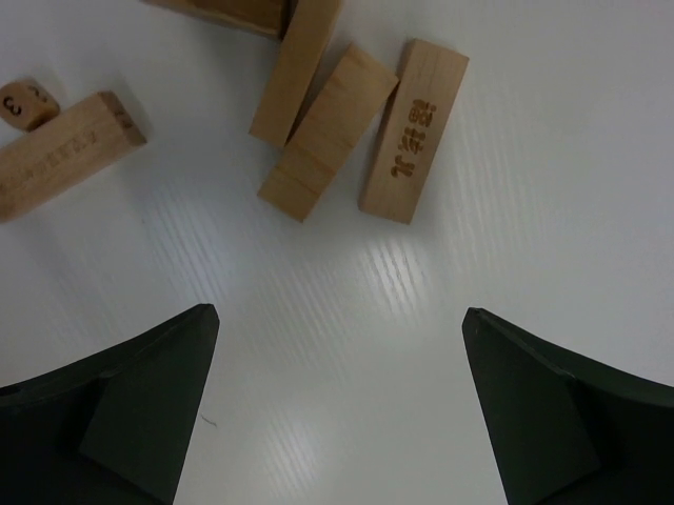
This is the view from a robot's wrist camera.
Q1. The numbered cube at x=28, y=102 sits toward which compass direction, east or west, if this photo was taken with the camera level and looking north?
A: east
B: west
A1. B

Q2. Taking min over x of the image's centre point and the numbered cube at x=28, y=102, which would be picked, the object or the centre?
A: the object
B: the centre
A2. A

